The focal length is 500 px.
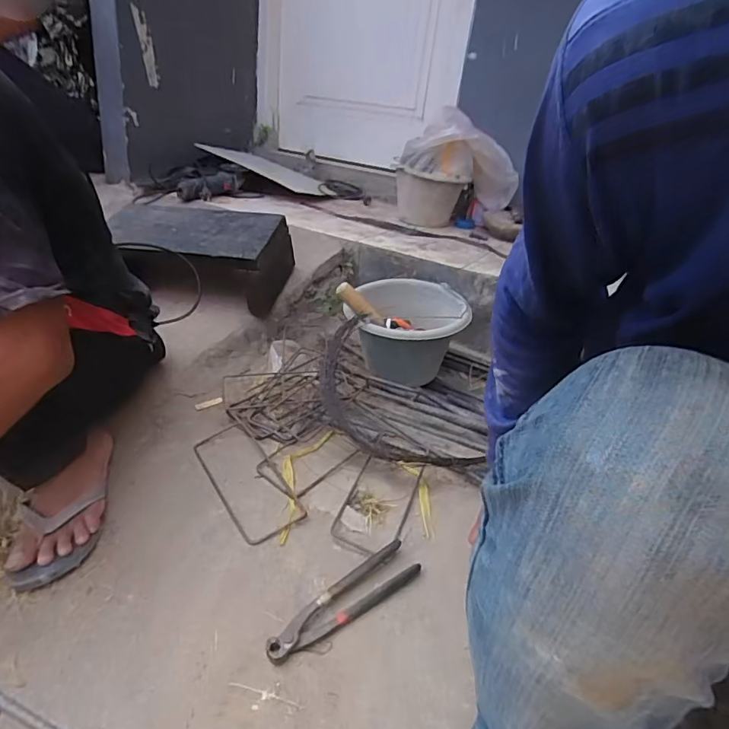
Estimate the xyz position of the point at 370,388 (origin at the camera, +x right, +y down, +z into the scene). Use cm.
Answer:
(1.2, 4.8, 100.7)

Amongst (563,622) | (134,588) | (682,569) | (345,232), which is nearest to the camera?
(682,569)

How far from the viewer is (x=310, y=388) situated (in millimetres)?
1005

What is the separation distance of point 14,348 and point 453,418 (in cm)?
72.2

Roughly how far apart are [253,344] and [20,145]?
56.5 cm

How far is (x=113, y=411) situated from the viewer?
84.6 centimetres

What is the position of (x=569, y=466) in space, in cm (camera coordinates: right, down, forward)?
(7.7, 3.8, 18.7)

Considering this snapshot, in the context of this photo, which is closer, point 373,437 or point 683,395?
point 683,395

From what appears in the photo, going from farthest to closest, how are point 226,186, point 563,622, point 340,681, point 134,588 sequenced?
point 226,186
point 134,588
point 340,681
point 563,622

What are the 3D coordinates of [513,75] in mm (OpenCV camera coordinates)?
(424, -823, 1423)

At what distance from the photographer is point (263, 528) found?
72.0 centimetres

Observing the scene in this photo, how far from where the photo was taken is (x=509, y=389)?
0.535m

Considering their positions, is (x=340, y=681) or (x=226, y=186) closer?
(x=340, y=681)

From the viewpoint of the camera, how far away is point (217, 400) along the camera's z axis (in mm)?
952

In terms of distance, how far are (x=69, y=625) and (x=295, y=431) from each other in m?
0.417

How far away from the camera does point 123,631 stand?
1.946 ft

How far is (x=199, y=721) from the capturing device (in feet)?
1.722

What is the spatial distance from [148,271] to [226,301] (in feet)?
0.603

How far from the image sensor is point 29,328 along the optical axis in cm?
50.3

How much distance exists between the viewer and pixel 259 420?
35.29 inches

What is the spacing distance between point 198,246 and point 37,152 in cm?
43.4

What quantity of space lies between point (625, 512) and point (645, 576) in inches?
0.82

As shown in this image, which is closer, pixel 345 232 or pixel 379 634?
pixel 379 634
